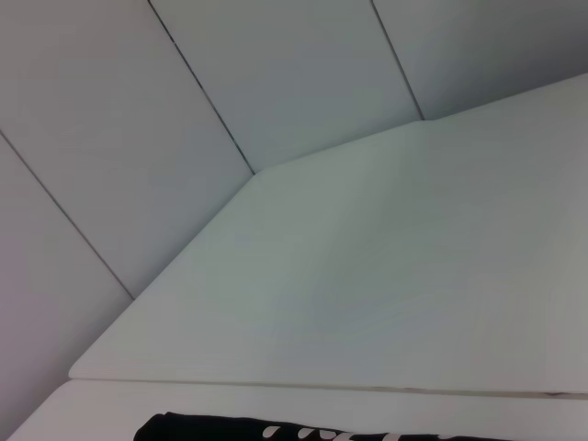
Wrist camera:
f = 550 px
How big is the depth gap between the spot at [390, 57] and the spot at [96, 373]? 14.3 centimetres
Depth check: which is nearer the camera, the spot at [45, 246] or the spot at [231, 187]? the spot at [45, 246]
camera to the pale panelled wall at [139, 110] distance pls 100.2 centimetres
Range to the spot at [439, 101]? 93.1 centimetres
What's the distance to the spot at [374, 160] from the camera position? 91.3 centimetres
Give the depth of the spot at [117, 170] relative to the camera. 96.2 centimetres
